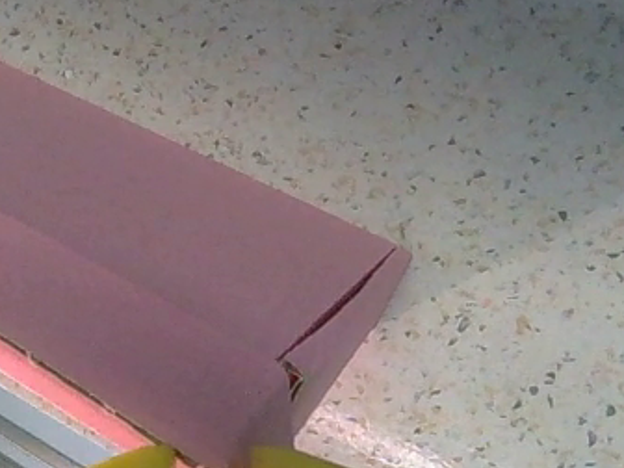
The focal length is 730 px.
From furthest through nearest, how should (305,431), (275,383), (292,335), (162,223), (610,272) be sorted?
(305,431) → (610,272) → (162,223) → (292,335) → (275,383)

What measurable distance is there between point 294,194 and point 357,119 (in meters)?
0.032

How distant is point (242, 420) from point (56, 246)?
0.051 m

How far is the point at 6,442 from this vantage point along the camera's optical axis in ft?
0.937

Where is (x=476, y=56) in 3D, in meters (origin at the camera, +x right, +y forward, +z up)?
(0.048, 0.225, 0.053)

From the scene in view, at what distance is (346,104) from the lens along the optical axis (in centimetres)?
23.5

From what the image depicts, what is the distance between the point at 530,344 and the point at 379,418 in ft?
0.173

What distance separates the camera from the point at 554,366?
22.9 centimetres

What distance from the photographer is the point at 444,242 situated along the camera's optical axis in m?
0.233

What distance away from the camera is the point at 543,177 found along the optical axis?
0.735 ft

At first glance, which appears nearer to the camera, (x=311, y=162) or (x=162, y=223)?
(x=162, y=223)

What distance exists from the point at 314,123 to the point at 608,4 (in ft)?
0.294

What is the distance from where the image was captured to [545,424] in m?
0.232

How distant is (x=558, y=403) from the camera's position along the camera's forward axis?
0.756ft

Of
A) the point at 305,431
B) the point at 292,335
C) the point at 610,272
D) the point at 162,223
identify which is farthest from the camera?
the point at 305,431

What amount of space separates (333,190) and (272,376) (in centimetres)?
12.7

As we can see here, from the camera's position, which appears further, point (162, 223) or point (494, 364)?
point (494, 364)

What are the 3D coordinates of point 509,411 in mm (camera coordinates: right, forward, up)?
(59, 234, -54)

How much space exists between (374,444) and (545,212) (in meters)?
0.091

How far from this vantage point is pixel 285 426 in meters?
0.119

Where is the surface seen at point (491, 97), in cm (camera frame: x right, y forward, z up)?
(5.2, 22.5, 4.1)

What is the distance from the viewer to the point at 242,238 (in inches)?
7.12

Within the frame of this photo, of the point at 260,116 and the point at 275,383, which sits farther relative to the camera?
the point at 260,116
